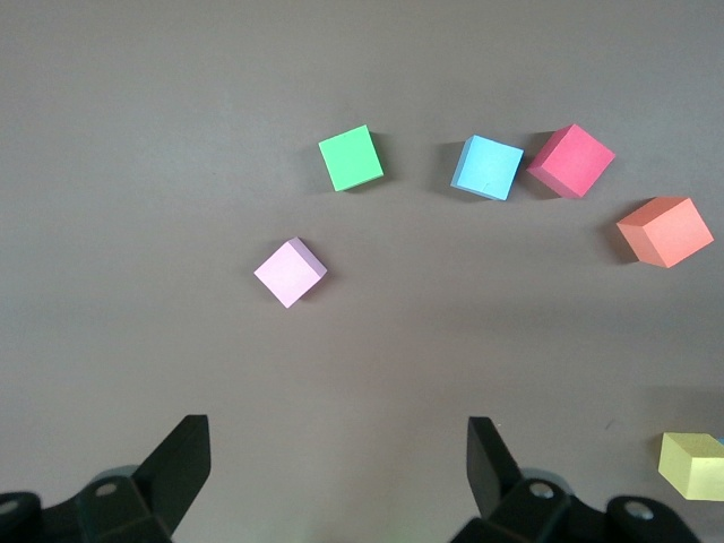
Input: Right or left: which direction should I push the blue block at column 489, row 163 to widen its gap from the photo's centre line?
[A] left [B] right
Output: B
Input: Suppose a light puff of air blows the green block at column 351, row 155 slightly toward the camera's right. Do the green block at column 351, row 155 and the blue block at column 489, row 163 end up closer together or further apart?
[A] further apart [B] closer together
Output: B
